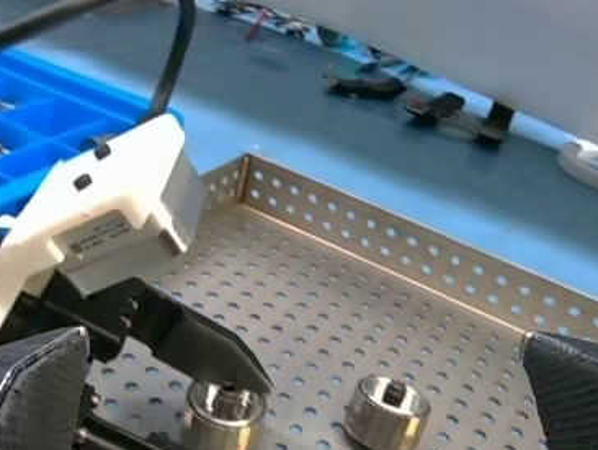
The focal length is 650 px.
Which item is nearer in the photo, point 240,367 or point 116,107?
point 240,367

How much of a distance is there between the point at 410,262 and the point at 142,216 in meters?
0.292

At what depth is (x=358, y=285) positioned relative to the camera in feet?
1.376

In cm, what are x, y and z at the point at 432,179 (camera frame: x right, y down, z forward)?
(11.8, -4.0, 60.5)

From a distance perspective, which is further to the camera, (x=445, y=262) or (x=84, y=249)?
(x=445, y=262)

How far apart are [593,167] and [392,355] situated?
0.417 metres

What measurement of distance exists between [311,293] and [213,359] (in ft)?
0.475

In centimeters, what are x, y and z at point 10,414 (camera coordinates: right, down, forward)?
(-3.2, 2.1, 6.8)

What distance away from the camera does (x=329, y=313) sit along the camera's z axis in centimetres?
38.6

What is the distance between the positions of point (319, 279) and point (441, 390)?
0.108 m

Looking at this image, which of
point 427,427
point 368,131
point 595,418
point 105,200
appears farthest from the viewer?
point 368,131

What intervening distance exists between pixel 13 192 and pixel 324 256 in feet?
0.694

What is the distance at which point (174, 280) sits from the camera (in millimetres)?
379

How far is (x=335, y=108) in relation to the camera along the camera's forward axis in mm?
726

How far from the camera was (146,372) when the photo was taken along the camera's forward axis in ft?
1.007

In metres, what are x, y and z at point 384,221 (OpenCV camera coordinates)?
(0.055, -0.001, 0.437)

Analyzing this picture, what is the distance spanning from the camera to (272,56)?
851mm

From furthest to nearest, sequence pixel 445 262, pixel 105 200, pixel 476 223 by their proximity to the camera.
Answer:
1. pixel 476 223
2. pixel 445 262
3. pixel 105 200

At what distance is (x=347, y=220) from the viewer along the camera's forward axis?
17.67 inches

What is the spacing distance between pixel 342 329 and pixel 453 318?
7.9cm

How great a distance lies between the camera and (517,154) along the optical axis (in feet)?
2.318

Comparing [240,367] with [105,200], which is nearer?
[105,200]

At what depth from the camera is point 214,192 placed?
0.444 metres
